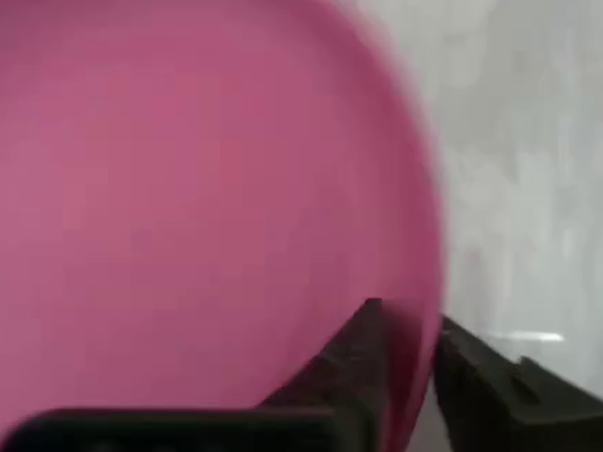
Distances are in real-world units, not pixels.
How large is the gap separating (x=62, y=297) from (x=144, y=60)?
0.254 ft

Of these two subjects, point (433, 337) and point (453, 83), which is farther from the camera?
point (453, 83)

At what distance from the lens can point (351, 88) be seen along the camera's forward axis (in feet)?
0.43

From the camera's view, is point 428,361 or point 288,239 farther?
point 288,239

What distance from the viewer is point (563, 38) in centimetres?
12.2

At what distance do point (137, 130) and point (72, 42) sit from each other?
0.139ft

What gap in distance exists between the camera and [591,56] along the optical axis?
0.12m

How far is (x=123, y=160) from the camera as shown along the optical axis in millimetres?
146

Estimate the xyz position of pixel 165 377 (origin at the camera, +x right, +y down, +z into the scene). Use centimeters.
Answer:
(-3.5, 3.9, 12.0)

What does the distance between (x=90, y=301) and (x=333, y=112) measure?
0.09 m

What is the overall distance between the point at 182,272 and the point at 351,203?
51 mm

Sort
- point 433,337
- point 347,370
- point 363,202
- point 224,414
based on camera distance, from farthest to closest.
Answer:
1. point 363,202
2. point 433,337
3. point 347,370
4. point 224,414

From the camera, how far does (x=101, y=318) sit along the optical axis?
131 millimetres

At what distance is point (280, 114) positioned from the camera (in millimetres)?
136

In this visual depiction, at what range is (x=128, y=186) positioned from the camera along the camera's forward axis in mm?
143

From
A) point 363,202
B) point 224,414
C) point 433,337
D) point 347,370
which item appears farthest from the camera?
point 363,202

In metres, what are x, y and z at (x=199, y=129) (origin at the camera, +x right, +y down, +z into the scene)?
(-0.030, -0.029, 0.142)

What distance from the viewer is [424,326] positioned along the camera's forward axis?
0.329ft

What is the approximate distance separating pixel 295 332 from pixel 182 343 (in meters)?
0.03

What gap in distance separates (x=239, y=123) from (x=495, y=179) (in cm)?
7.6

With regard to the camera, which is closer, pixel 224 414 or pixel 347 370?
pixel 224 414

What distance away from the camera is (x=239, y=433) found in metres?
0.04

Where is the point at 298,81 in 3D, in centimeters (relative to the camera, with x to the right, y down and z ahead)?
(0.0, -4.3, 13.7)
